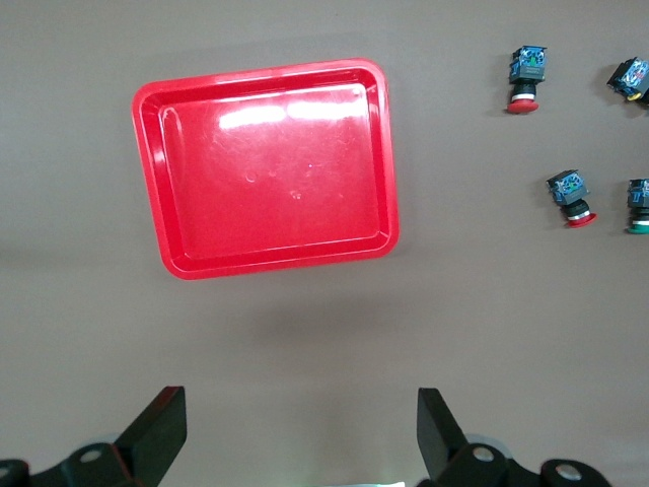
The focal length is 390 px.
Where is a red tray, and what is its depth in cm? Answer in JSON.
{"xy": [269, 167], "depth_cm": 54.9}
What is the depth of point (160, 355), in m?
0.600
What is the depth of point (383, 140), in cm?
52.7
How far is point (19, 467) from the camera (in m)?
0.099
